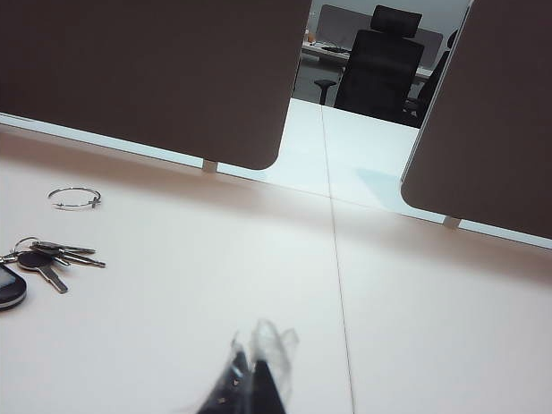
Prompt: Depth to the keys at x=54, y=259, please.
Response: approx. 39.1 cm

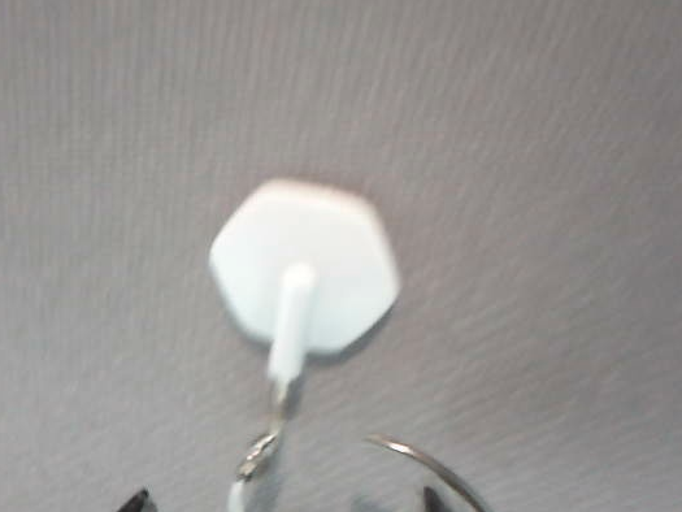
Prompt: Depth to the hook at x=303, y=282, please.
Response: approx. 9.5 cm

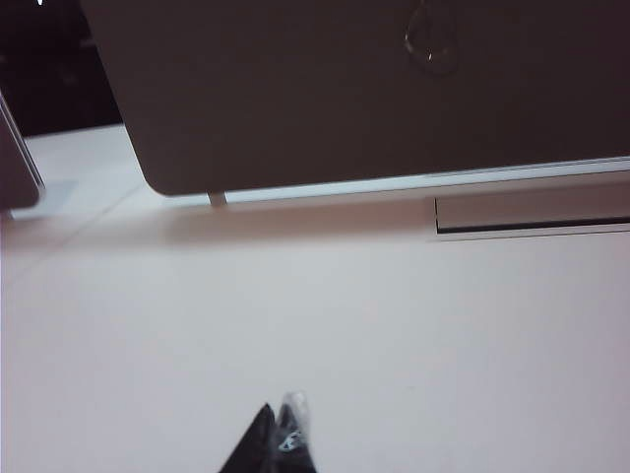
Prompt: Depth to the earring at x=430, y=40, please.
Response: approx. 50.2 cm

